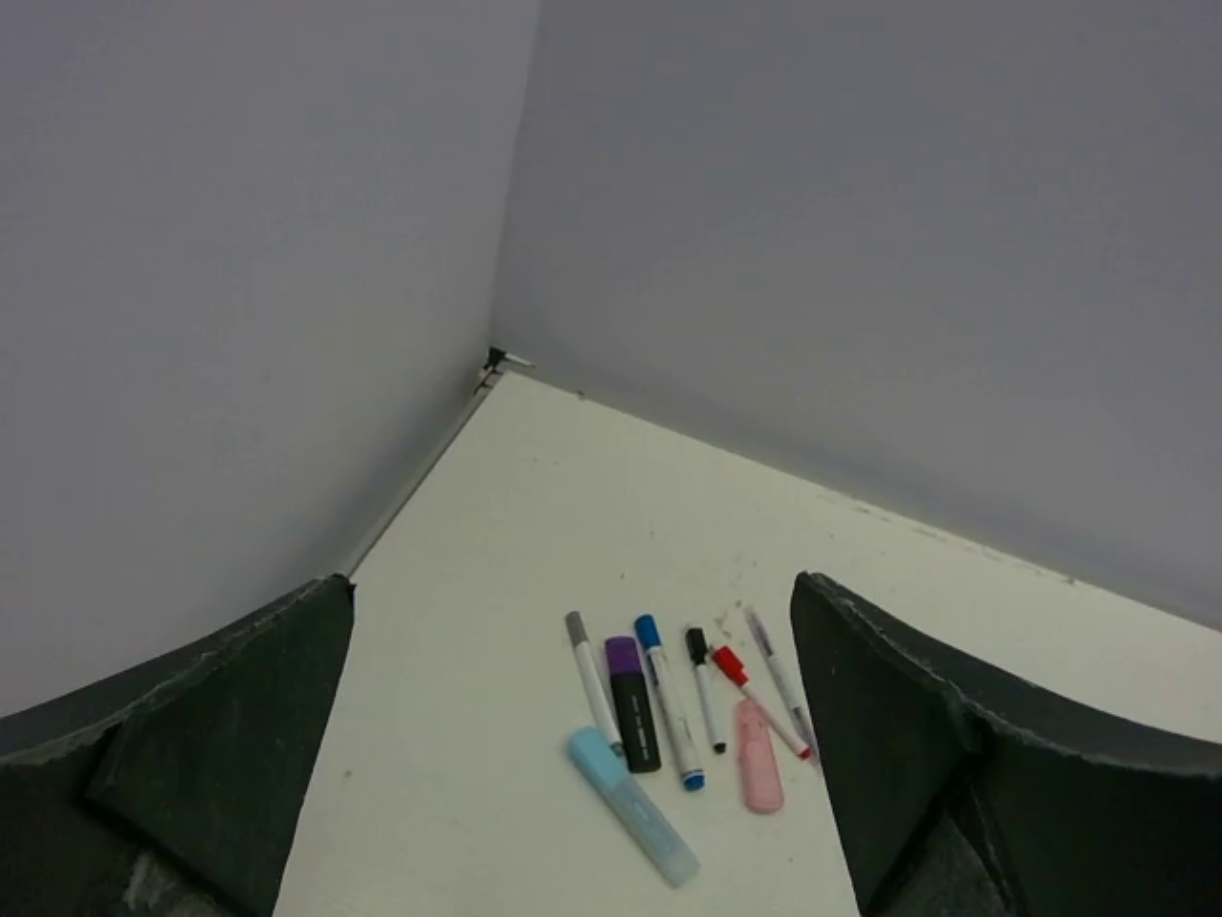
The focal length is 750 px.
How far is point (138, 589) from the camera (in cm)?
41.4
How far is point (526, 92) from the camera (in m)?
0.699
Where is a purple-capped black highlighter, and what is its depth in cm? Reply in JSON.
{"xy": [631, 696], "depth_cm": 55.6}
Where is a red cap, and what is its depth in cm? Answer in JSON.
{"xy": [722, 654], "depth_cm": 60.7}
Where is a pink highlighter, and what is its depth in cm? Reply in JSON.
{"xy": [757, 763], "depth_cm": 54.4}
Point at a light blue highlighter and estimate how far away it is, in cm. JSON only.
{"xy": [592, 753], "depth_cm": 51.4}
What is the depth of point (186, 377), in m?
0.388
